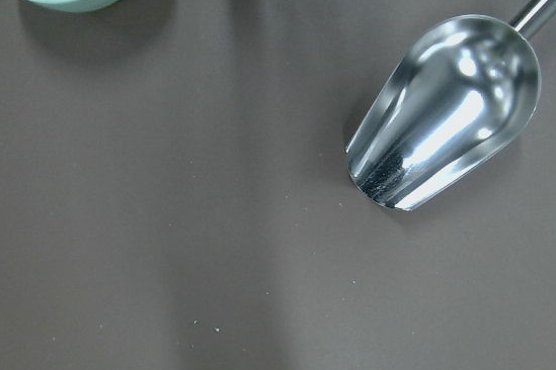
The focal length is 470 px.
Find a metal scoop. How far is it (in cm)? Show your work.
Pixel: (460, 96)
Edge pixels: (416, 43), (512, 139)
Size in the image = √((512 − 416)² + (139 − 43)²) = 136 px
Physical size ≈ 9.9 cm
Distance from the camera = focal length × physical size / size in the image = 470 × 9.9 / 136 = 34.2 cm
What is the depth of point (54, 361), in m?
0.398
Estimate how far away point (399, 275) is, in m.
0.374
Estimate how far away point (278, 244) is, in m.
0.381
